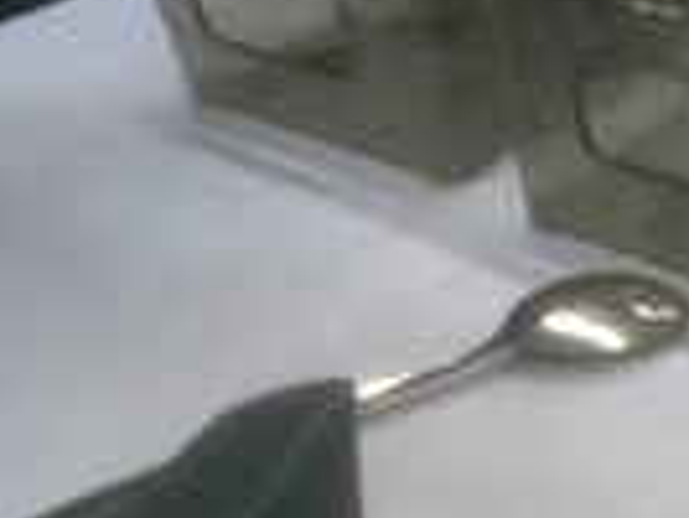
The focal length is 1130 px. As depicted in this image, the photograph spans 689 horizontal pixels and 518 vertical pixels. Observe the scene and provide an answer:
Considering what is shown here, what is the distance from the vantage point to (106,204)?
41.3 cm

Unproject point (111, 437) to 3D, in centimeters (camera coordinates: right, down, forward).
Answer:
(-5.7, 4.6, 30.4)

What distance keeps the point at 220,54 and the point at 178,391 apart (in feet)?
0.535

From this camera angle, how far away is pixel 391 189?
0.379 metres

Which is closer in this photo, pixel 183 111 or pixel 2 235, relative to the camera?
pixel 2 235

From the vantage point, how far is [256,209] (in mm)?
388

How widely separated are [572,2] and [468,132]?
91mm

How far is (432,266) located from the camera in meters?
0.334

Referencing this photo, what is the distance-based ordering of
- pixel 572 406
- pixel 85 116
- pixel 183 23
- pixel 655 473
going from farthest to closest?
pixel 85 116 → pixel 183 23 → pixel 572 406 → pixel 655 473

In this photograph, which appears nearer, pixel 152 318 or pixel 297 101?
pixel 152 318

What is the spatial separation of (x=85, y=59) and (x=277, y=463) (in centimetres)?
46.9

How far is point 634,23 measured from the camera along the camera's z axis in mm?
265

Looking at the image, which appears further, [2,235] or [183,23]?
[183,23]

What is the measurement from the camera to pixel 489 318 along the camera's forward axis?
1.006 ft

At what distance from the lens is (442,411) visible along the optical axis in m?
0.279

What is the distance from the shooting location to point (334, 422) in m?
0.091

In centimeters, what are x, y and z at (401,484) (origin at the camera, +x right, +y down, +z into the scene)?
(1.3, 5.2, 26.1)

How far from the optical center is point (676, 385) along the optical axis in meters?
0.264

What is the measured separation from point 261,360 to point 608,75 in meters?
0.119

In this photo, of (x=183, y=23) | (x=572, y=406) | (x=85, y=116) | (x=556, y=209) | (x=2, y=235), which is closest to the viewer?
(x=572, y=406)

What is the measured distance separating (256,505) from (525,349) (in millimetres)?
218

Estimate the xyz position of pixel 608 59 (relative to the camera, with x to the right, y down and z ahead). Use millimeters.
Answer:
(65, -49, 277)

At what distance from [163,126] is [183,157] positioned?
31 millimetres
